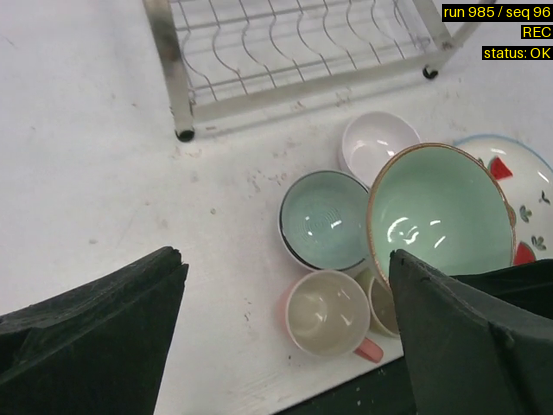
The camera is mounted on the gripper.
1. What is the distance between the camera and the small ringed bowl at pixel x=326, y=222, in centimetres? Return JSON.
{"value_cm": 43.2}
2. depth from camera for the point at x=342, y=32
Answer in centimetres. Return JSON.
{"value_cm": 55.8}
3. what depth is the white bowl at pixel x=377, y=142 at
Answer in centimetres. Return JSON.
{"value_cm": 50.8}
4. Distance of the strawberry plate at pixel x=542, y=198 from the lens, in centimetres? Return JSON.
{"value_cm": 46.9}
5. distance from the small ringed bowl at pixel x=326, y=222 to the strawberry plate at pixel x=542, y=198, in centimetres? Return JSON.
{"value_cm": 29.4}
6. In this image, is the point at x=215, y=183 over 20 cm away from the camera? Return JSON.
{"value": true}
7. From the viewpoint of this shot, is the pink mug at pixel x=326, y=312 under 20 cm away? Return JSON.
{"value": false}
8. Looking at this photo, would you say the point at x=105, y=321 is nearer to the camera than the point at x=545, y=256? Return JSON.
{"value": true}
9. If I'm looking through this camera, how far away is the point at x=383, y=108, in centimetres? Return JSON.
{"value_cm": 53.7}
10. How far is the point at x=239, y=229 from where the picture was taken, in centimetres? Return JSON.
{"value_cm": 45.8}
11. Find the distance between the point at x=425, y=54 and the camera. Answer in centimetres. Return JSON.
{"value_cm": 48.0}
